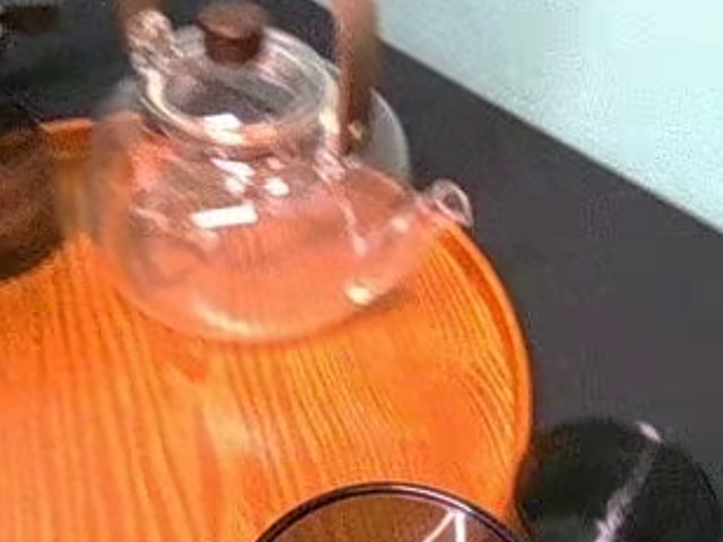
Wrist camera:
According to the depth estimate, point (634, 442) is 306 mm from the camera.
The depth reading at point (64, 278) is 423 mm.
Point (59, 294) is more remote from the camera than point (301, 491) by 76 mm.
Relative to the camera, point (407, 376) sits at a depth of 383 mm.
